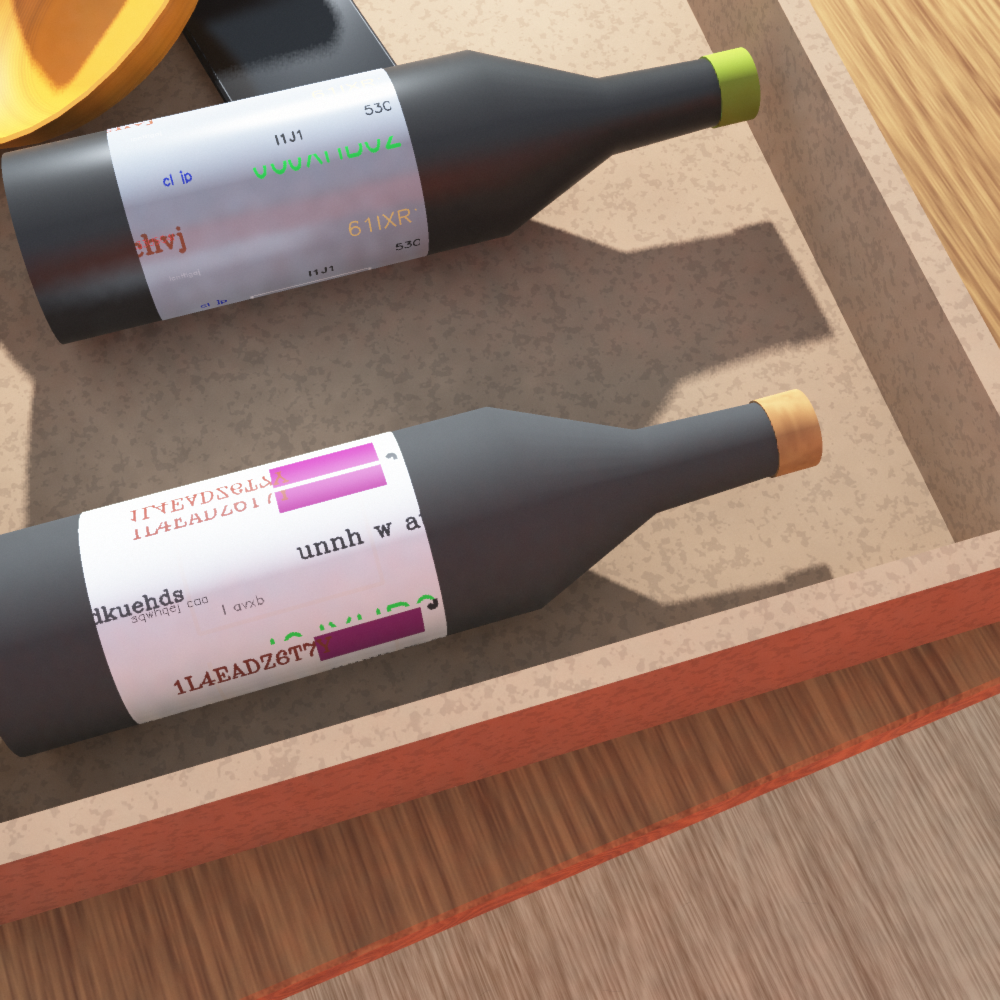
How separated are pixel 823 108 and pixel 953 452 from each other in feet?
0.486

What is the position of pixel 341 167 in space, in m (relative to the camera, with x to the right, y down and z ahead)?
(-0.060, -0.126, 0.507)

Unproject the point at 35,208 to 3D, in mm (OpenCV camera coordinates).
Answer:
(-170, -107, 491)

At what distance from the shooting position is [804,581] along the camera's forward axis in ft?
1.699

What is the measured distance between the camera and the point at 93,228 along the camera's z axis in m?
0.494

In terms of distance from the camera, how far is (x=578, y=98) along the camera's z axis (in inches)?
21.13

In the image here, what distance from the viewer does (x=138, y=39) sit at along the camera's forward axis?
0.523 meters

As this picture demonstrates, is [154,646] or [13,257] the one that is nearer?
[154,646]

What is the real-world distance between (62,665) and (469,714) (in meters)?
0.132

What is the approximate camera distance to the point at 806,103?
21.66 inches

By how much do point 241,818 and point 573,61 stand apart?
0.384 meters

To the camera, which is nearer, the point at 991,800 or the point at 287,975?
the point at 287,975

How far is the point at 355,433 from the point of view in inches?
21.35

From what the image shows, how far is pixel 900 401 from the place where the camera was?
1.769 feet

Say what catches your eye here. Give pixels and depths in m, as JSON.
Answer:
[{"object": "bottle", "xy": [332, 178], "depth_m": 0.507}]

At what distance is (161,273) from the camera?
0.507m

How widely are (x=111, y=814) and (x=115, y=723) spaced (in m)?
0.051

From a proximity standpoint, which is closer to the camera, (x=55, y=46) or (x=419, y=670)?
(x=419, y=670)
